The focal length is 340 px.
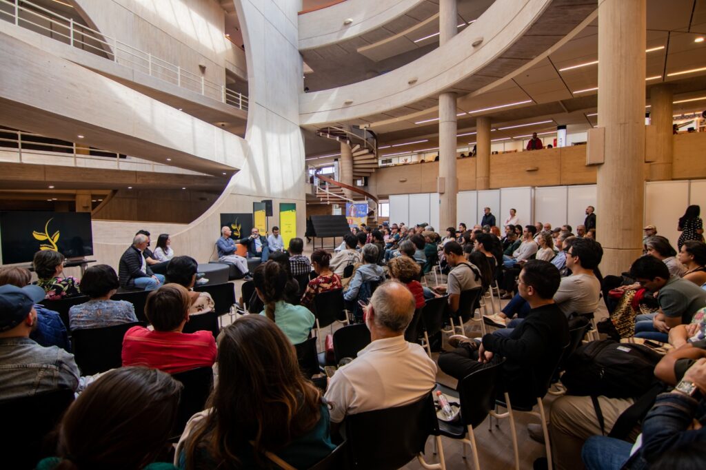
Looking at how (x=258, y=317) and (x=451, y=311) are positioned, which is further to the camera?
(x=451, y=311)

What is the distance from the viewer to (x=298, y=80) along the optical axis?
1402cm

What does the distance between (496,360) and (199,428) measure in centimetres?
185

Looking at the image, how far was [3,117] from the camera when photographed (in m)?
5.95

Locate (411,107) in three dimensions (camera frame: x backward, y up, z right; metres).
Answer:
(-11.88, 4.50, 2.07)

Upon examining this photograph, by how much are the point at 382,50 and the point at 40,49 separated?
11477 mm

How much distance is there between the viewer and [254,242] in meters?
9.55

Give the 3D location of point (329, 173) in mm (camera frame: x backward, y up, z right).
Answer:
(-26938, 4920, -1897)

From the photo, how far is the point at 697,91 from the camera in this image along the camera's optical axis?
383 inches

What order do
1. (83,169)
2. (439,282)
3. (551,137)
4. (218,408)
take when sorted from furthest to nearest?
(551,137) → (83,169) → (439,282) → (218,408)

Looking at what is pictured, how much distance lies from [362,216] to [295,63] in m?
6.79

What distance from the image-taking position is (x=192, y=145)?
9156 millimetres

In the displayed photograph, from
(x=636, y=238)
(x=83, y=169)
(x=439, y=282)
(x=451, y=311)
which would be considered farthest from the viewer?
(x=83, y=169)

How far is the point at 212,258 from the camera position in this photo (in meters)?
9.63

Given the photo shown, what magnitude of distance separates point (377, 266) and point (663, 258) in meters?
2.90

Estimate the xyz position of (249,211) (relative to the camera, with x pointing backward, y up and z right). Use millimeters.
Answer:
(-10852, 742, -3311)

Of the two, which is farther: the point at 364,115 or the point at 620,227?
the point at 364,115

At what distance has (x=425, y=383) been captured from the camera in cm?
157

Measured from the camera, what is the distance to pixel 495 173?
13211mm

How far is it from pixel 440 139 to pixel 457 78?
179 centimetres

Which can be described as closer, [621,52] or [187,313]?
[187,313]

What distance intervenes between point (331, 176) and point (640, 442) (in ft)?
75.6

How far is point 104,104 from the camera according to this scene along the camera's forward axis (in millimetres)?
6680
